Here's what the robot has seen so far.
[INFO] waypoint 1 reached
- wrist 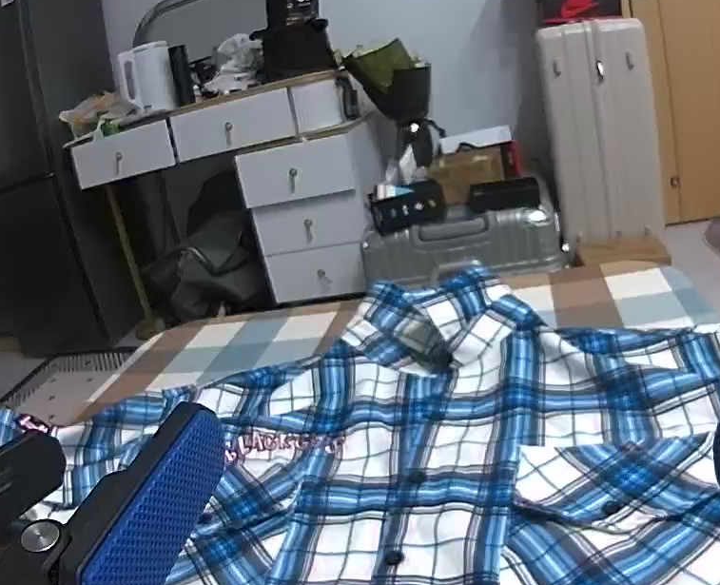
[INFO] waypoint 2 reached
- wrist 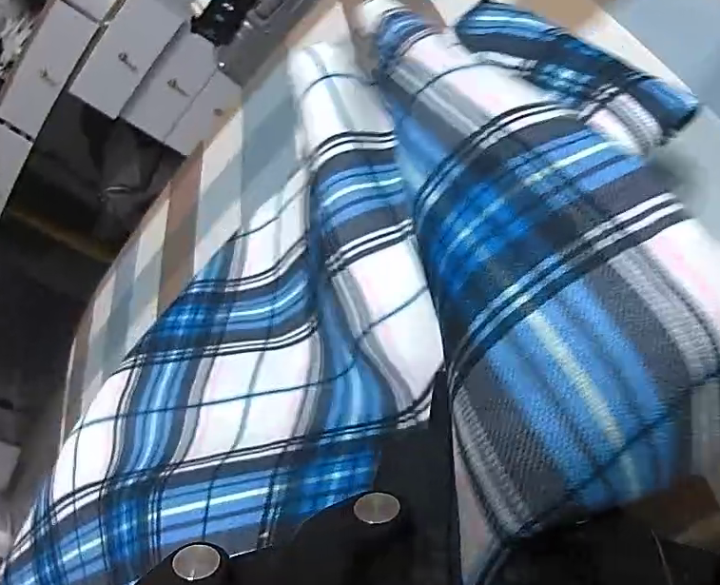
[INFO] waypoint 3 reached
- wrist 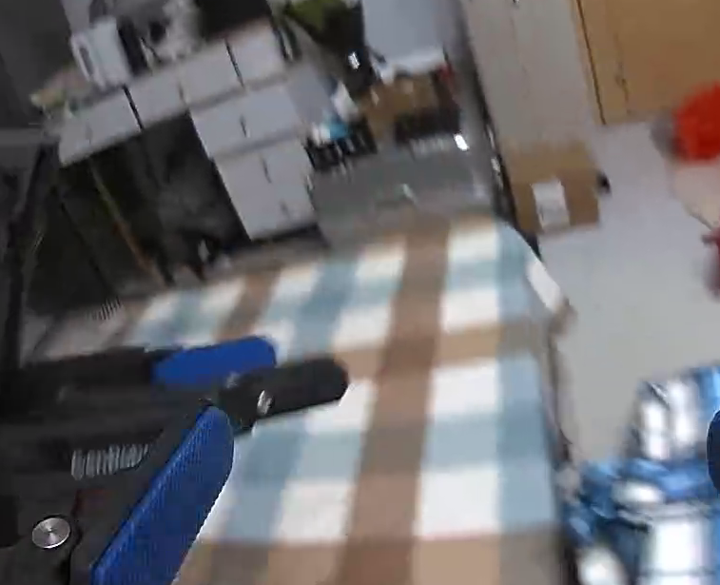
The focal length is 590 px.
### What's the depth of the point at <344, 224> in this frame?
approx. 4.9 feet

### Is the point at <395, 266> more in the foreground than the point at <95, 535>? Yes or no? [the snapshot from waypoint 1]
no

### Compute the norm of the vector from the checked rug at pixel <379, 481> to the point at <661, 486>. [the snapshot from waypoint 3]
approx. 0.8 feet

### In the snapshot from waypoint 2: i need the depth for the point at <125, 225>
approx. 5.7 feet

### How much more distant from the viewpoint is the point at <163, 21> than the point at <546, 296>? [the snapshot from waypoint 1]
approx. 4.0 feet

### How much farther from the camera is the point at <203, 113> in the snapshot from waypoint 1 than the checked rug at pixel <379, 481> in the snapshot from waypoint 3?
3.6 feet

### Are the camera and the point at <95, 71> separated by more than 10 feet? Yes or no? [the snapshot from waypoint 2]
no

